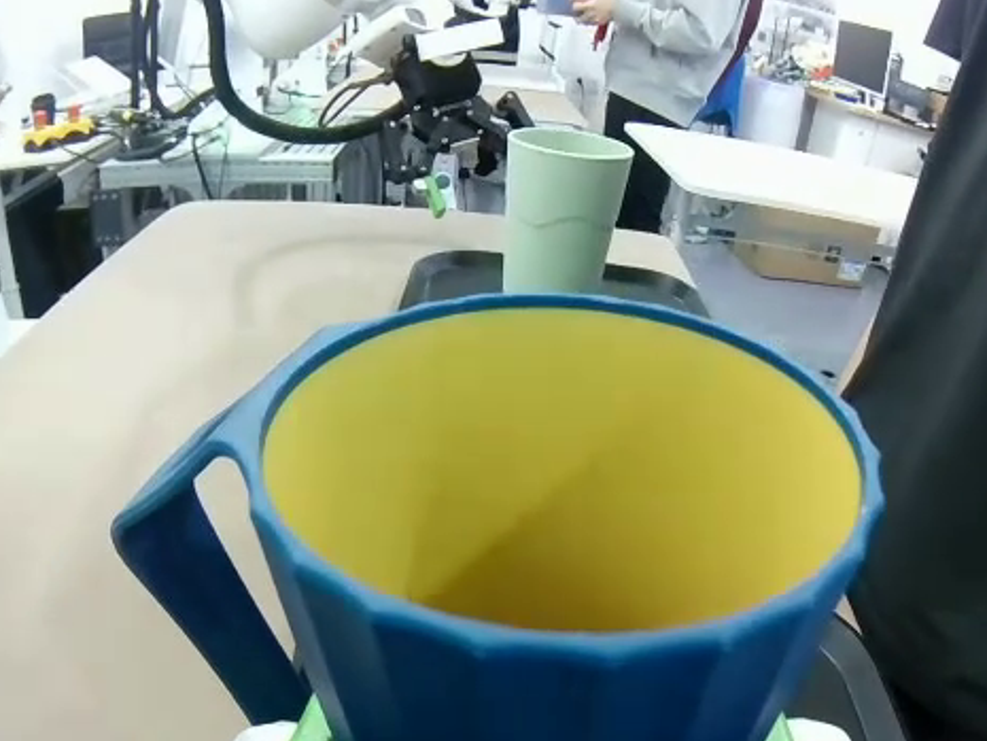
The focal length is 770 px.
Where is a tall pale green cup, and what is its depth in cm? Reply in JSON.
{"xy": [569, 173], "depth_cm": 48.4}
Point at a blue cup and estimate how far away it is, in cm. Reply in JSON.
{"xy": [563, 523], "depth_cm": 13.6}
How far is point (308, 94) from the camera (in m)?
2.210
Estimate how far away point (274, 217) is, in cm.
81.3
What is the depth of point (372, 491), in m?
0.116
